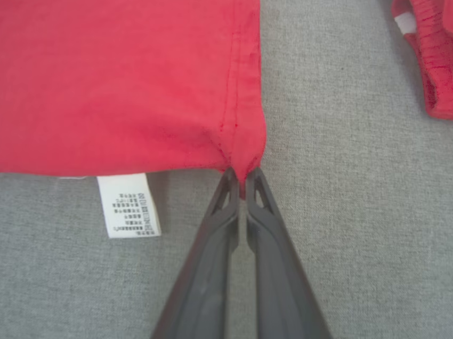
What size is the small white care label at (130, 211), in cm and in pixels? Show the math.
Physical size ≈ 3.0 cm
Opposite edges: (123, 175), (135, 237)
Size in pixels = sqrt((135 - 123)^2 + (237 - 175)^2) = 63 px
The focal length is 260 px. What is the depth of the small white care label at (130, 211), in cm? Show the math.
Distance from the camera = focal length * physical size / size in pixels = 260 * 3.0 / 63 = 12.4 cm
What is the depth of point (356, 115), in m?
0.157
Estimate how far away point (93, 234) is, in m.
0.132
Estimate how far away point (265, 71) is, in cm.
16.4
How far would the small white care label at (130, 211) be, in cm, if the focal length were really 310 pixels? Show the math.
Distance from the camera = focal length * physical size / size in pixels = 310 * 3.0 / 63 = 14.8 cm
